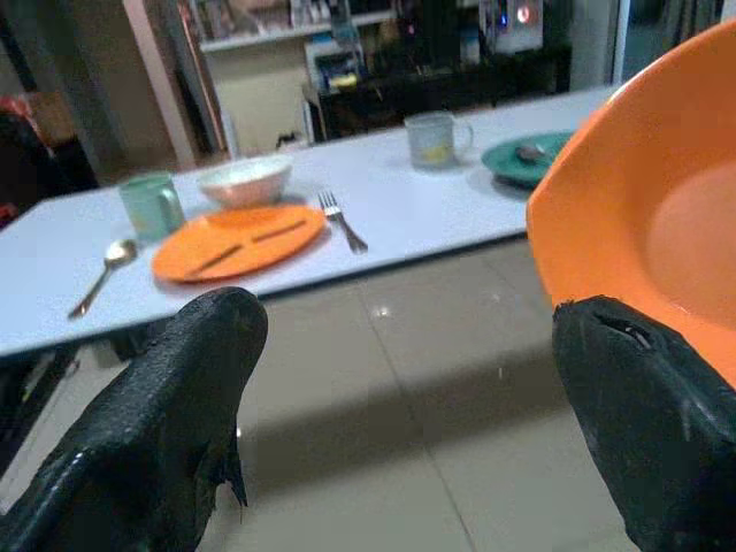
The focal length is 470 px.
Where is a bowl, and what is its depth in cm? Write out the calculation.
Location: (248, 183)
Edges: (200, 188), (288, 177)
Span in the image = √((288 − 200)² + (188 − 177)²) = 89 px
True span ≈ 12.6 cm
Depth = focal length × true span ÷ span in the image = 470 × 12.6 ÷ 89 = 66.5 cm
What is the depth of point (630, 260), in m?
0.209
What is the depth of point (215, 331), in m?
0.078
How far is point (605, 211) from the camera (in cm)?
21.1
